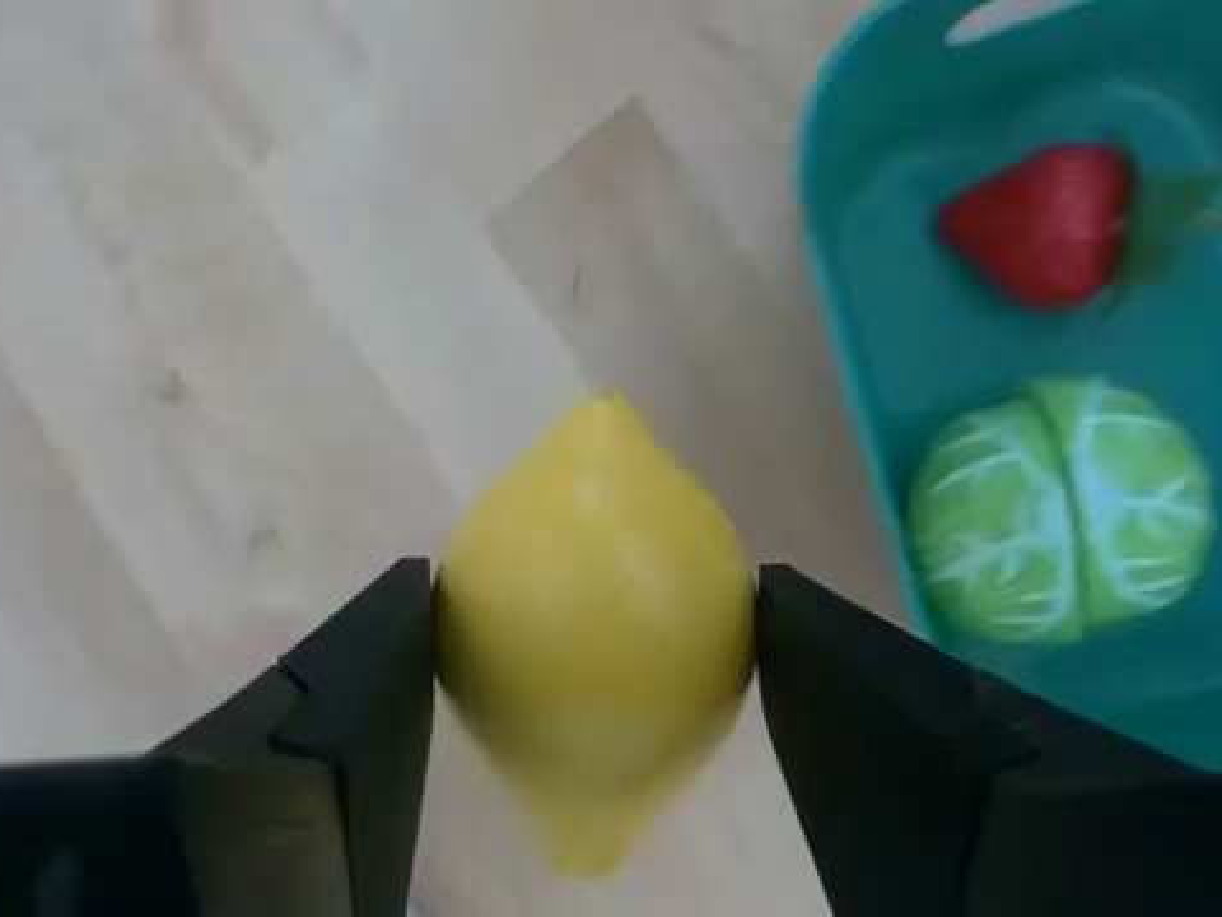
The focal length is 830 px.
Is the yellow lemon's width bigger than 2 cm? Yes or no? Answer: Yes
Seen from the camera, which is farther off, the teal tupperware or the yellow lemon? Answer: The teal tupperware
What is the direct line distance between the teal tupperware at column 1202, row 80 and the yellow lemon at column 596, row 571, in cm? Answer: 17.0 cm
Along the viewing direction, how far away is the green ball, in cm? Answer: 14.3 cm
